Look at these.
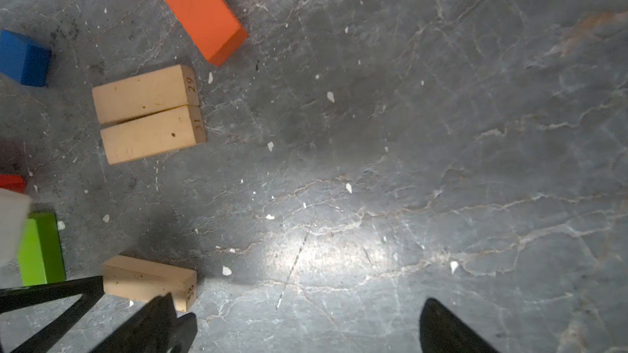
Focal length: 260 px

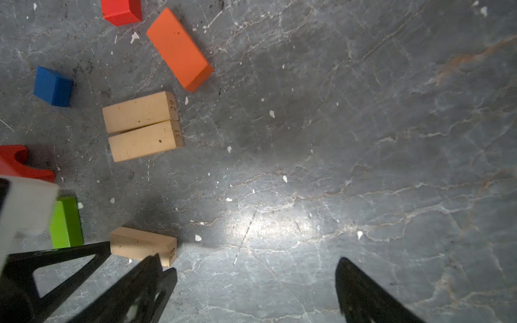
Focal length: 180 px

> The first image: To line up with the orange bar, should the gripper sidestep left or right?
left
